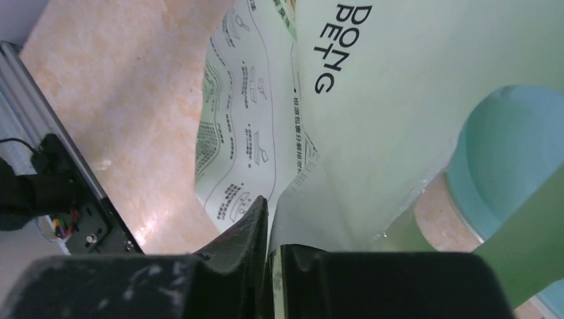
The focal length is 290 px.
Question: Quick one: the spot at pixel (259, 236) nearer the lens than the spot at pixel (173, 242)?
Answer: yes

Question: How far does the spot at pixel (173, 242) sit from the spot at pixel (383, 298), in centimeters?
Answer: A straight line from the spot at pixel (383, 298) to the spot at pixel (173, 242) would be 40.5 cm long.

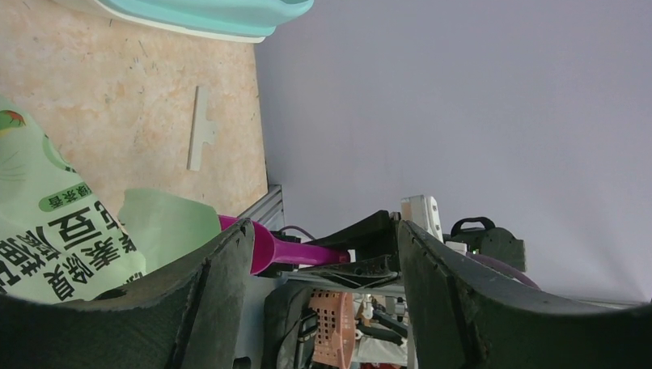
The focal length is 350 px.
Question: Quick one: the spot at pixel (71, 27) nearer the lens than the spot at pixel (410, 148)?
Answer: yes

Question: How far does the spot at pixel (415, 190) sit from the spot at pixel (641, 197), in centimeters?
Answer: A straight line from the spot at pixel (641, 197) to the spot at pixel (415, 190) would be 49.9 cm long.

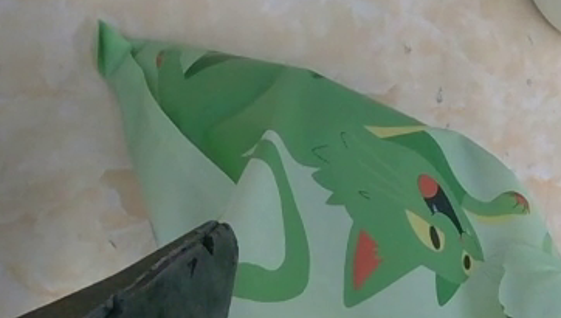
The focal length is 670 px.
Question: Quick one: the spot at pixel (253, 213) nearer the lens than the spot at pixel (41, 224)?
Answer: yes

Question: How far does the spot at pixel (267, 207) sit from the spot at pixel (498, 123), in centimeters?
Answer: A straight line from the spot at pixel (498, 123) to the spot at pixel (267, 207) would be 25.7 cm long.

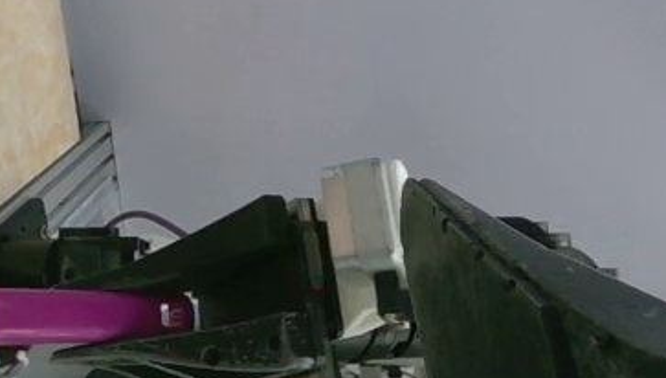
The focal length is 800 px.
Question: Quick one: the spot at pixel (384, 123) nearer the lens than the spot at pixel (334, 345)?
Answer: no

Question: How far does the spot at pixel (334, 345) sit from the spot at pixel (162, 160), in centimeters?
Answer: A straight line from the spot at pixel (162, 160) to the spot at pixel (334, 345) would be 67.2 cm long.

